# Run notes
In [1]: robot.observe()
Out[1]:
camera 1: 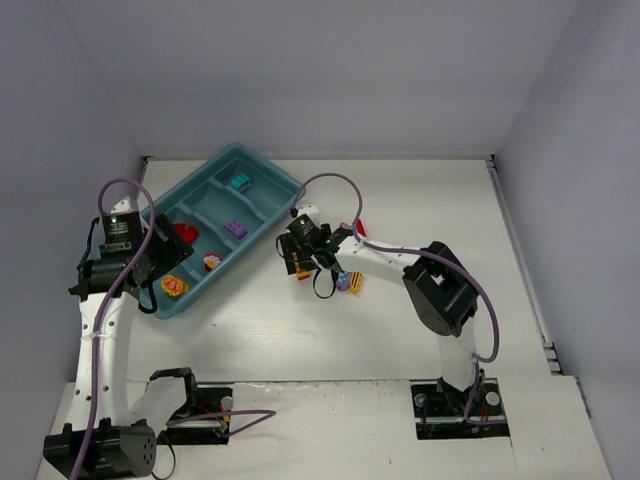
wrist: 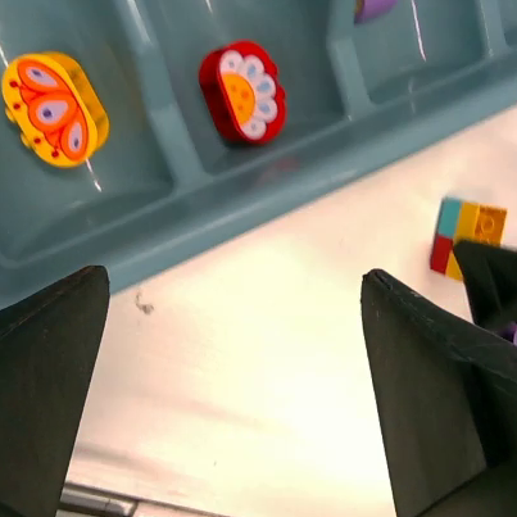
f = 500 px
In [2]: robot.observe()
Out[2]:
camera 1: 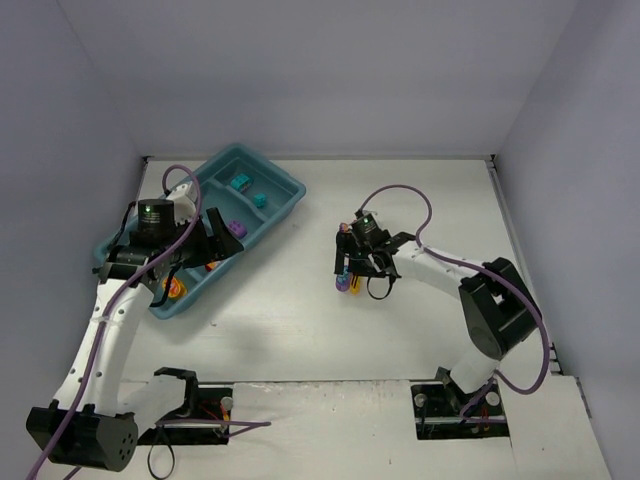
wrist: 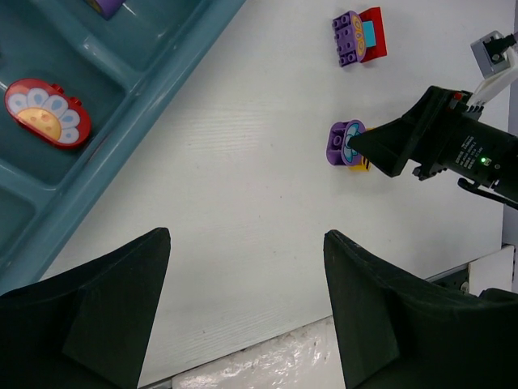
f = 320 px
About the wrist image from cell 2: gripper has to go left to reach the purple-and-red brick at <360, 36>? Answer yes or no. No
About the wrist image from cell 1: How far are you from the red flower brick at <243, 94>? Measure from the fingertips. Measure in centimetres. About 18.2 cm
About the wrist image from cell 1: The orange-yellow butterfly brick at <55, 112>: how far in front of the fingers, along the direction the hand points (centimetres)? About 13.5 cm
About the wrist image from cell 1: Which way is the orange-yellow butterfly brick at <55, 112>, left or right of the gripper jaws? Left
